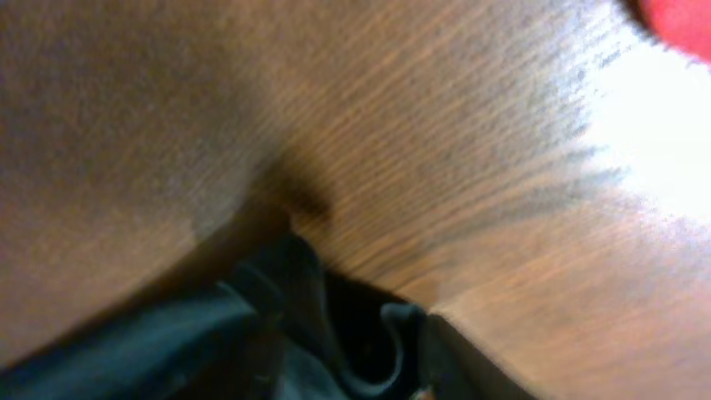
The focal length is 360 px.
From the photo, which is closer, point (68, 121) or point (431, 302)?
point (68, 121)

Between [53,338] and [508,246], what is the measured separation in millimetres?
214

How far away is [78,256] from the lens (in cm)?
14.0

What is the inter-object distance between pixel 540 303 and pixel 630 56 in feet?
0.312

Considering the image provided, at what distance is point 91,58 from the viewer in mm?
95

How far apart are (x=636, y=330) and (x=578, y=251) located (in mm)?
59

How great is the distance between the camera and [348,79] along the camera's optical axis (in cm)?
9.5

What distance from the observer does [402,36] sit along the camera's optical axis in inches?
3.47

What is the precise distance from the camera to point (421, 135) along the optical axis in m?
0.103

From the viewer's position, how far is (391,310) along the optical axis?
5.68 inches

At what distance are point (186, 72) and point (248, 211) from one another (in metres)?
0.047

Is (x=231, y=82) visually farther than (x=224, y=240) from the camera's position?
No

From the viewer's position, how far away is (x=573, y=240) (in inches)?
4.85

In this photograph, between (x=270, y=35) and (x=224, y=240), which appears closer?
(x=270, y=35)

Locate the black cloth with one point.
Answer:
(279, 300)

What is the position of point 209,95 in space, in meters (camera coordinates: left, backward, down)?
(0.040, -0.099, -0.029)

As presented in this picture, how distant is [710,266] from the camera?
127mm

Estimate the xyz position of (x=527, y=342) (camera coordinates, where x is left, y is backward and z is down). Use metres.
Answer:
(-0.077, -0.159, 0.064)
